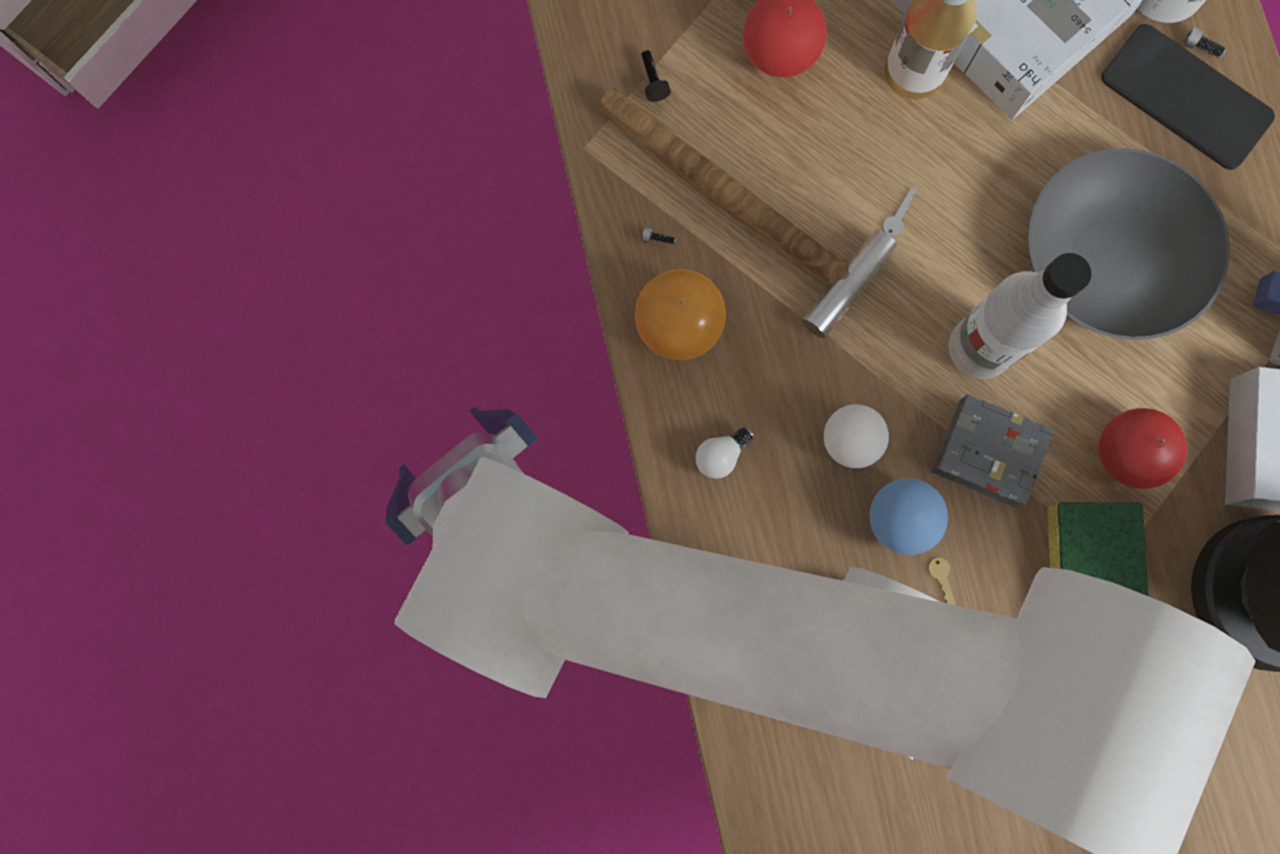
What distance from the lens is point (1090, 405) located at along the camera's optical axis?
1055 mm

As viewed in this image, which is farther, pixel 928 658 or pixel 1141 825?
pixel 928 658

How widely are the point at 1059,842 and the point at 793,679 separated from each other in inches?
22.35

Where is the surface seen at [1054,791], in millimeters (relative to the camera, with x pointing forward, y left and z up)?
(483, -174, -153)

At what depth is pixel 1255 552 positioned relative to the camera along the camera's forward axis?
938mm

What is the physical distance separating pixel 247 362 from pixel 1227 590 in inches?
58.62

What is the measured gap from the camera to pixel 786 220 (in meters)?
1.064

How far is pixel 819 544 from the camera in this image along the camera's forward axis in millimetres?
1036

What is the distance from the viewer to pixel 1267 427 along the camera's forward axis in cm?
99.7

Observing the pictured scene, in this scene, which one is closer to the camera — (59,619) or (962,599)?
(962,599)

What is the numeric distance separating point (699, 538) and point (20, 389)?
1384 millimetres

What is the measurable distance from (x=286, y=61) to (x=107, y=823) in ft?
4.199

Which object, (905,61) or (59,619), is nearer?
(905,61)

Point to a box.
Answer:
[993,451]

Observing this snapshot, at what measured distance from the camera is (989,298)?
944 mm

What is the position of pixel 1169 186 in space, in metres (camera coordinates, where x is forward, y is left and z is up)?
(1.064, -0.490, 0.222)

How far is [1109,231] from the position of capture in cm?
107.8

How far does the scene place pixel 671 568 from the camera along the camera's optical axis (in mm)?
608
